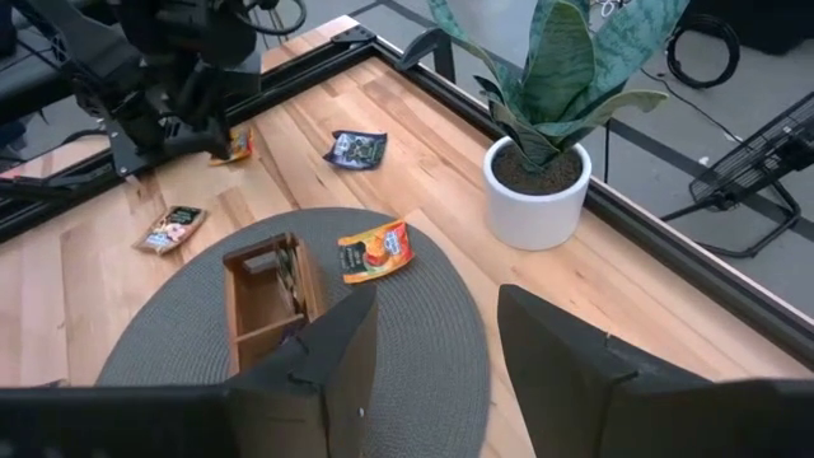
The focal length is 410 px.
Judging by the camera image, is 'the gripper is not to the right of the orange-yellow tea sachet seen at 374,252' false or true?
false

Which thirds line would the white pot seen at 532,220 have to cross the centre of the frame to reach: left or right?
left

